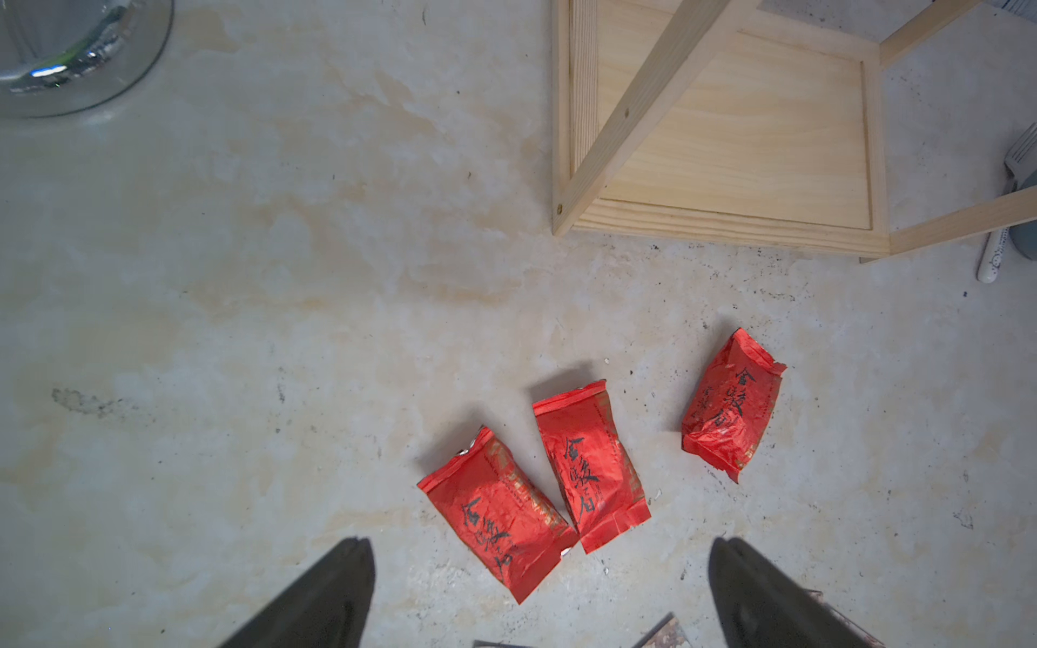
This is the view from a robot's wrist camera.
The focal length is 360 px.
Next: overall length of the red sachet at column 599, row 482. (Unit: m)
My estimate is 0.10 meters.
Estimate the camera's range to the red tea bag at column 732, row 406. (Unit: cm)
I'd estimate 26 centimeters.
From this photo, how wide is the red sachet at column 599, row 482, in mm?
Roughly 50 millimeters.
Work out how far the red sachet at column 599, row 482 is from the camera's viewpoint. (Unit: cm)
24 centimeters or so.
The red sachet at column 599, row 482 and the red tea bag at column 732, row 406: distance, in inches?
roughly 4 inches
